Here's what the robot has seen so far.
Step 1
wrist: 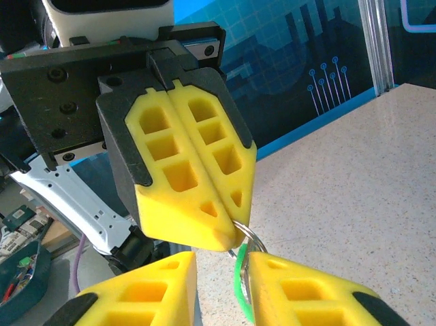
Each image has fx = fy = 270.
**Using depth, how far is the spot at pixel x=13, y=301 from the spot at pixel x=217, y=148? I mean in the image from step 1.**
80.3 cm.

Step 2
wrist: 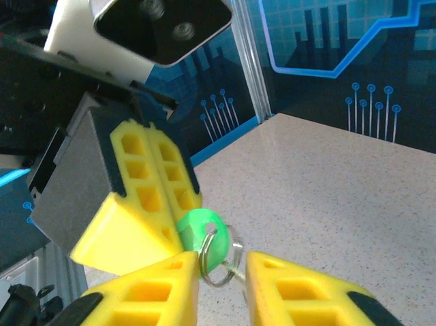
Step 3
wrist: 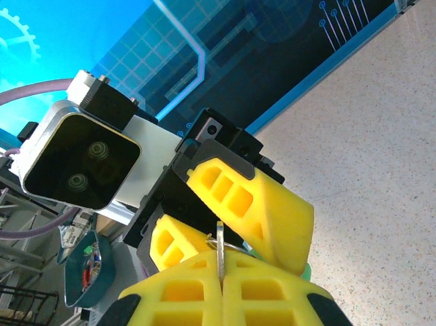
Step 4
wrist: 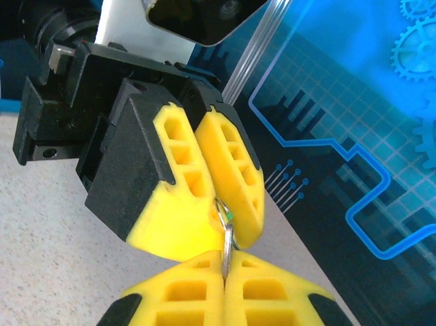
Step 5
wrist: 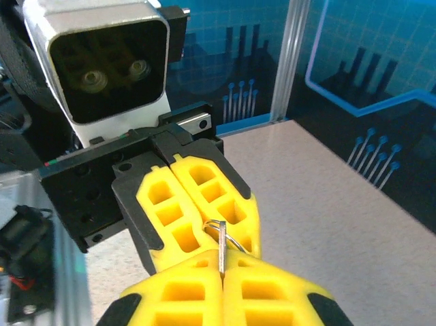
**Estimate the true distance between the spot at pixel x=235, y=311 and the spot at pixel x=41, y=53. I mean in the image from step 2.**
42.2 cm.

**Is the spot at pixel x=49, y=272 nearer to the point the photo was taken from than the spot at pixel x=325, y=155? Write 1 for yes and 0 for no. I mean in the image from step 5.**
1

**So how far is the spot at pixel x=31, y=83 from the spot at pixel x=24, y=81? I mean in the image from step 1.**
0.2 cm.

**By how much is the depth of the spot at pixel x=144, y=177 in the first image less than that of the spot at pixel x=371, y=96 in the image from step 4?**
52.2 cm.

